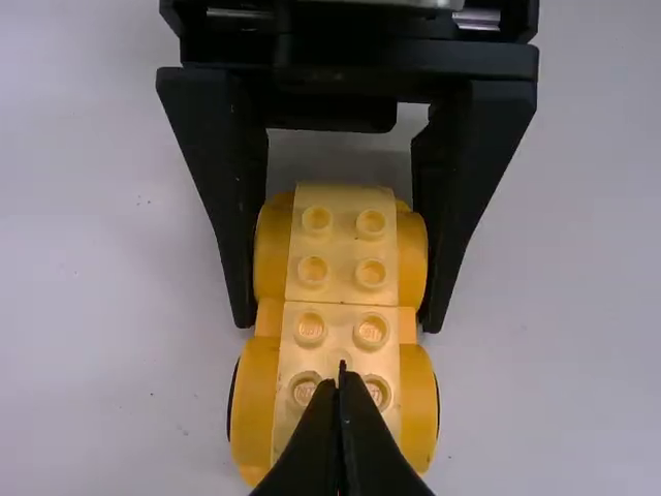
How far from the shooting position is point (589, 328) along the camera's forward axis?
0.511ft

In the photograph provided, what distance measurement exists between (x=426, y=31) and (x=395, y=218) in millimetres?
51

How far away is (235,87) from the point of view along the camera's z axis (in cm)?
10.7

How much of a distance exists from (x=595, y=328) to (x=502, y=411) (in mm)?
53

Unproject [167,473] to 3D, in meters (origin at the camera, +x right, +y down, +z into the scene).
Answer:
(-0.053, 0.069, 0.124)

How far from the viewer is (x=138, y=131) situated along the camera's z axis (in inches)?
7.00

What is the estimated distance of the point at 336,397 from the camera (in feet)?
0.266

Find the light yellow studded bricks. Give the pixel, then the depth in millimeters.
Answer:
[346,283], 114 millimeters

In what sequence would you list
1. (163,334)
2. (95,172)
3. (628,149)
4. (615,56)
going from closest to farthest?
(163,334), (95,172), (628,149), (615,56)

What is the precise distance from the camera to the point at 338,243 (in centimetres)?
11.9

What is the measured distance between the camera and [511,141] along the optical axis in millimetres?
108

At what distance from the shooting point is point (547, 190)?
0.182 metres

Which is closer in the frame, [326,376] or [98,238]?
[326,376]

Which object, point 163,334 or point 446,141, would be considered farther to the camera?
point 163,334

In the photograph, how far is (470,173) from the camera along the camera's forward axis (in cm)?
11.2

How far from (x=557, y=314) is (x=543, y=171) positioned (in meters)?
0.069

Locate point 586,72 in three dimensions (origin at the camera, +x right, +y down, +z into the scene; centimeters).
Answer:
(13.4, -9.7, 21.7)

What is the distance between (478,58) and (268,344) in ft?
0.311
